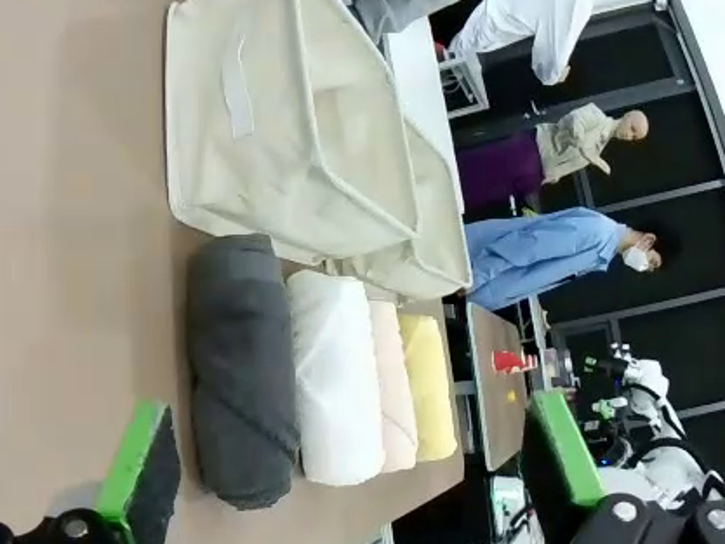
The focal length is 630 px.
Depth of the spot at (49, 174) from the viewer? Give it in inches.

14.7

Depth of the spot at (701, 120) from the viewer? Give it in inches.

173.0

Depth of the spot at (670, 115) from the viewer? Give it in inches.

177.4

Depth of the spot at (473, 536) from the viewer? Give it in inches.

81.3

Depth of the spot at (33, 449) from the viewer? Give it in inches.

12.6

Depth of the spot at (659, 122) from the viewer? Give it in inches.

178.8

